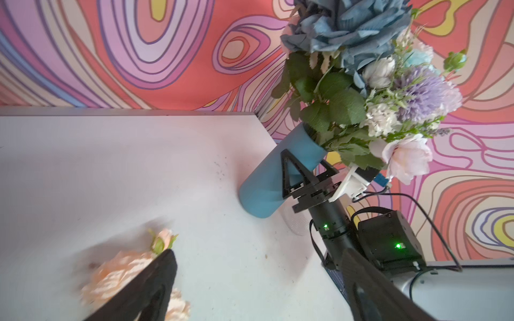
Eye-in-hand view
**Question:** Fingertips to the blue vase at [261, 199]: how far? (in cm) Digits only.
**Answer:** 28.4

